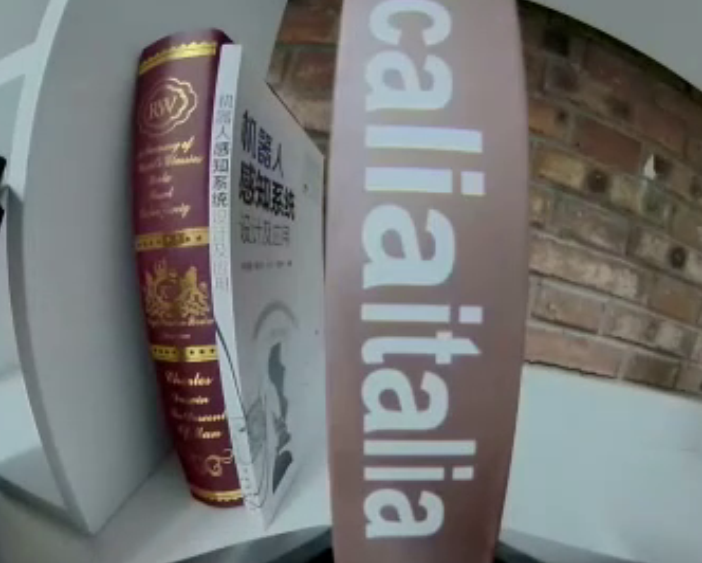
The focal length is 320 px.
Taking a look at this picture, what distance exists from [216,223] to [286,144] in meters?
0.105

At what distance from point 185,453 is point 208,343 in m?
0.077

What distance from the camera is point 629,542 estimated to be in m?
0.145

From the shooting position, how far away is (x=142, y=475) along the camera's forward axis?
7.19 inches

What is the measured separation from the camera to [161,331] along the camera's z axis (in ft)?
0.534

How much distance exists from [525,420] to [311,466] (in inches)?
10.37

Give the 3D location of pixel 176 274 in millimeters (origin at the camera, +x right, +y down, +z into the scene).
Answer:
(-88, -7, 158)

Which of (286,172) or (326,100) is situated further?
(326,100)

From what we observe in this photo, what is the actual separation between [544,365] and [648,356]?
0.188m

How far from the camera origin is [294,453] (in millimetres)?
219

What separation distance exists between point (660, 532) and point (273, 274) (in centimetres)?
40.1

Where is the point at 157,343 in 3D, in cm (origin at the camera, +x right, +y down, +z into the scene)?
(-10.8, 3.0, 16.5)

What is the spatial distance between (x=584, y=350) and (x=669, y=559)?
297mm

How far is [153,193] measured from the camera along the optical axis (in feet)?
0.509

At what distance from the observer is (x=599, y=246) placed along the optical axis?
363mm

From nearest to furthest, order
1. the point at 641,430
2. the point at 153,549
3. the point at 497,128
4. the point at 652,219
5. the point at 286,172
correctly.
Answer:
the point at 497,128, the point at 153,549, the point at 286,172, the point at 641,430, the point at 652,219

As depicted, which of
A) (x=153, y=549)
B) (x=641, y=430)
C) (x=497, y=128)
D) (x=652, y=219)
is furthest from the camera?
(x=652, y=219)

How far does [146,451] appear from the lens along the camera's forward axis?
19.0 cm

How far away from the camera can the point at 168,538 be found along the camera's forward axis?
14.2cm

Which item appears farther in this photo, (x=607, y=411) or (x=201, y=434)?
(x=607, y=411)

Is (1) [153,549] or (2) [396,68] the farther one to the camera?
(1) [153,549]

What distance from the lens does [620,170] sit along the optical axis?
0.350 m

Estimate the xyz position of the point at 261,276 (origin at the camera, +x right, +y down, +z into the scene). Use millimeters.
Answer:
(-51, -4, 186)
